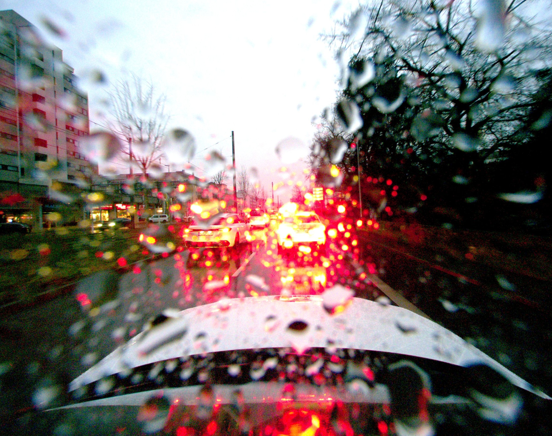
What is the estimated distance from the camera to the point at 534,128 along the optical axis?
4.51 meters

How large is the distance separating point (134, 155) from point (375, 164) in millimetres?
12099

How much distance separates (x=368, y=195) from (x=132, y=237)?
17.0 meters

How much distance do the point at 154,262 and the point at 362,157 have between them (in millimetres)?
16404

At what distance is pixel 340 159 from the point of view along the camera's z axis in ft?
63.5

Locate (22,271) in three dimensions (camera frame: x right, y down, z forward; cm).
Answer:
(-659, 135, 642)

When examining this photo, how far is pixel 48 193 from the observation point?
1427 inches

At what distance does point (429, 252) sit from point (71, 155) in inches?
2798

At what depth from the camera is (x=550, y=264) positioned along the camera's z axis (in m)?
3.82

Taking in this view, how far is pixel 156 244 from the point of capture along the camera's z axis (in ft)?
32.8

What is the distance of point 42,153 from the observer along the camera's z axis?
4574 centimetres

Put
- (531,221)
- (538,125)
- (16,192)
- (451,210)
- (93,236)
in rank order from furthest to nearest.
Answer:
(16,192) > (93,236) > (451,210) > (531,221) > (538,125)

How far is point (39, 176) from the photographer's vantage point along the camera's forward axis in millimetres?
45281

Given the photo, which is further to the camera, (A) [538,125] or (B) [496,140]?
(B) [496,140]

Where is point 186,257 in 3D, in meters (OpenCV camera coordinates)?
(-2.94, 1.28, 7.78)

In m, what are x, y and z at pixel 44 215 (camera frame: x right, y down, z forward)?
(-41.85, -0.59, 44.02)

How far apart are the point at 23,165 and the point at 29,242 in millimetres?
45842

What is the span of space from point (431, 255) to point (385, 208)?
6551 millimetres

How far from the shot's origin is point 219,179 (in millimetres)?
19396

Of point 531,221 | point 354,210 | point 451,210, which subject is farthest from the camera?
point 354,210

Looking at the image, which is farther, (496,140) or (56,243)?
(56,243)

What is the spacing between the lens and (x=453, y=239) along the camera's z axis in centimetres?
624

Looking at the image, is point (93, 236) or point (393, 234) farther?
point (93, 236)
